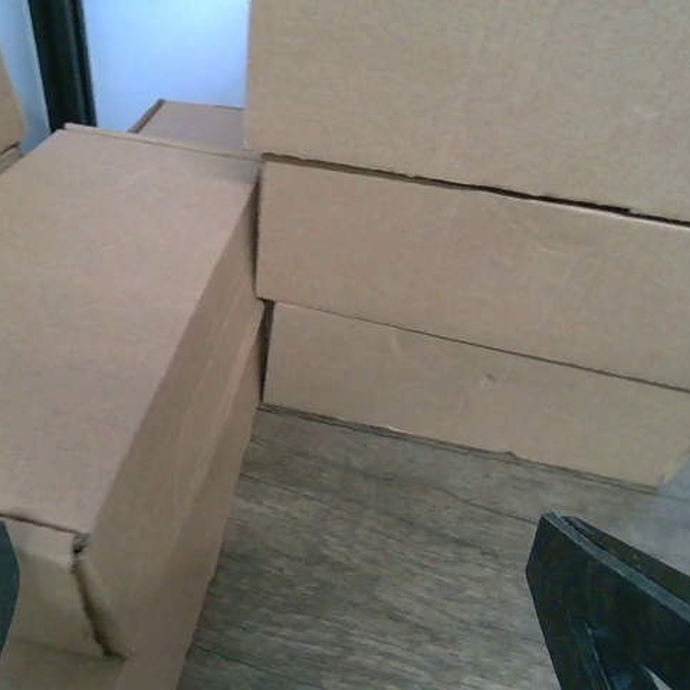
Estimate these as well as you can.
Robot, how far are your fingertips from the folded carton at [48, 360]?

roughly 3.0 inches

